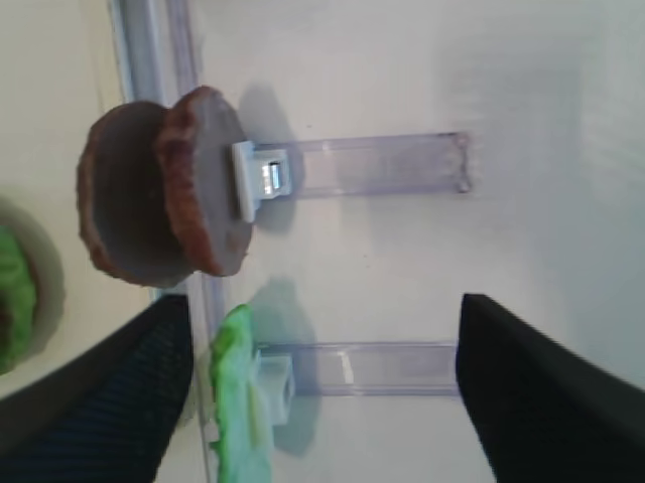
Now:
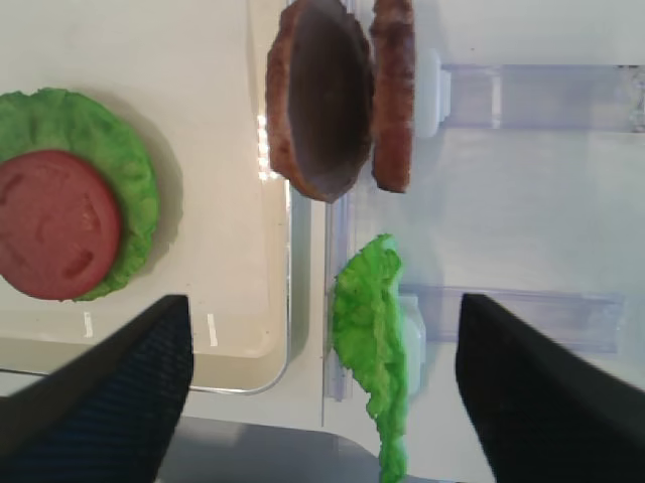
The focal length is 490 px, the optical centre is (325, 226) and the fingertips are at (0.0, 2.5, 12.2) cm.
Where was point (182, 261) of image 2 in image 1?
[70, 337]
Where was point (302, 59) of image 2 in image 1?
[110, 169]
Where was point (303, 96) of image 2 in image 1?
[114, 203]
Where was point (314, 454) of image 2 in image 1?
out of view
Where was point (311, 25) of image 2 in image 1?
[118, 137]
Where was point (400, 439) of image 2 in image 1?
out of view
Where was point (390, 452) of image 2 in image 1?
out of view
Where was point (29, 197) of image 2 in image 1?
out of view
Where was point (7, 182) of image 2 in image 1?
out of view
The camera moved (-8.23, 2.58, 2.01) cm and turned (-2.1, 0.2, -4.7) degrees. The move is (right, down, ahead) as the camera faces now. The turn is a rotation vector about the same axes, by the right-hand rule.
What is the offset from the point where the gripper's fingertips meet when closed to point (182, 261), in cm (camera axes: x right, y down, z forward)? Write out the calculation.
In image 1: (70, 337)
Lens distortion: small
Without the rotation = (70, 337) rotated by (2.1, -0.2, 4.7) degrees = (62, 297)
Parallax in x = 62 - 182 = -120 px
Pixels from centre = 62 - 325 = -263 px
Depth = (focal length * move right - pixels from centre * move ahead) / parallax = (490 * (-8.23) - (-263) * 2.01) / (-120) = (-4032.7 - (-528.63)) / (-120) = -3504.07 / (-120) = 29.2 cm
Right of the camera = (x - centre x) * depth / focal length = (182 - 325) * 29.2 / 490 = -8.5 cm
Down from the camera = (y - centre y) * depth / focal length = (261 - 226) * 29.2 / 490 = 2.1 cm
From the fingertips = (right, down, depth) - fingertips = (-8.5, 2.1, 29.2) - (0.0, 2.5, 12.2) = (-8.5, -0.4, 17.0) cm
Between the fingers? no
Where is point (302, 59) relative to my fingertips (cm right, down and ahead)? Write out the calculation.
In image 1: (110, 169)
Lens distortion: small
Without the rotation = (110, 169) rotated by (2.1, -0.2, 4.7) degrees = (113, 133)
Parallax in x = 113 - 302 = -189 px
Pixels from centre = 113 - 325 = -212 px
Depth = (focal length * move right - pixels from centre * move ahead) / parallax = (490 * (-8.23) - (-212) * 2.01) / (-189) = (-4032.7 - (-426.12)) / (-189) = -3606.58 / (-189) = 19.1 cm
Right of the camera = (x - centre x) * depth / focal length = (302 - 325) * 19.1 / 490 = -0.9 cm
Down from the camera = (y - centre y) * depth / focal length = (59 - 226) * 19.1 / 490 = -6.5 cm
From the fingertips = (right, down, depth) - fingertips = (-0.9, -6.5, 19.1) - (0.0, 2.5, 12.2) = (-0.9, -9.0, 6.9) cm
Between the fingers? no
